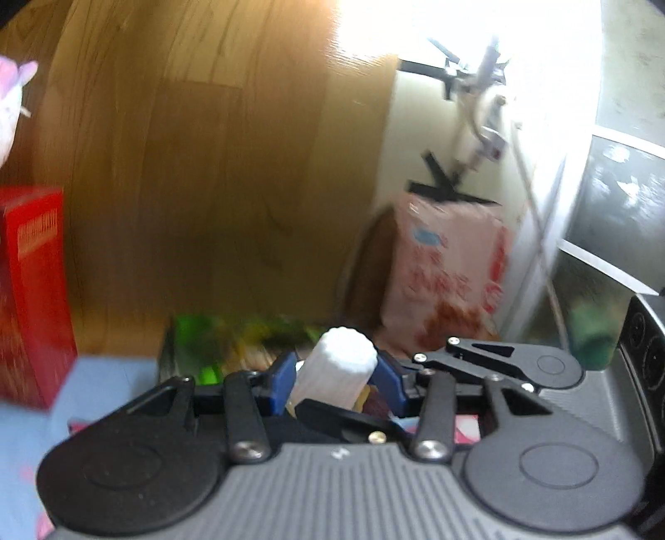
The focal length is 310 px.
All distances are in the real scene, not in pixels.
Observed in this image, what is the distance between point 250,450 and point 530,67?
2.280 ft

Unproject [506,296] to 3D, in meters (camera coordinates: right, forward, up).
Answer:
(0.368, 0.613, -0.027)

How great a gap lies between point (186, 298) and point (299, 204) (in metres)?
0.169

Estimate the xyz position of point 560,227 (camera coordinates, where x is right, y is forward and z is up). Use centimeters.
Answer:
(45.5, 51.4, 11.9)

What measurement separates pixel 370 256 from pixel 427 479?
373 mm

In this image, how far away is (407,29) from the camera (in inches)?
11.28

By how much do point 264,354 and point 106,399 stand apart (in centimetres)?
17.3

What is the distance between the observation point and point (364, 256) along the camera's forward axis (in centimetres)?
41.6

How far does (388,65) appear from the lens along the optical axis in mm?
296

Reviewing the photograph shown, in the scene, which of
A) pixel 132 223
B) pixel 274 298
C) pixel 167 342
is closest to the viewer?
pixel 167 342

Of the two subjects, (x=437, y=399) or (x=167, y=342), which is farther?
(x=167, y=342)

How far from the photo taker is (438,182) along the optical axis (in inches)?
16.48

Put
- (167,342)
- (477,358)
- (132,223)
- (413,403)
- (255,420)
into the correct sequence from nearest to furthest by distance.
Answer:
(255,420) < (413,403) < (477,358) < (167,342) < (132,223)

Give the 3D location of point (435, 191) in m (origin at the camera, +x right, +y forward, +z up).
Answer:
(0.138, 0.417, 0.135)

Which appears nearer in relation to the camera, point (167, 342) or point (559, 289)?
point (167, 342)

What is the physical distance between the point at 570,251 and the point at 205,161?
2.122 feet

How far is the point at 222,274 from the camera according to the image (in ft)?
1.100

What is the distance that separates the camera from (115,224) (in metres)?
0.253

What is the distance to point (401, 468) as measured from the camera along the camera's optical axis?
0.054 m

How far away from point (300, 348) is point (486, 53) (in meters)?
0.387

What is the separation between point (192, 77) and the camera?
0.726 ft

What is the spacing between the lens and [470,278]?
395mm

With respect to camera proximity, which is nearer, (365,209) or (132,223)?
(132,223)
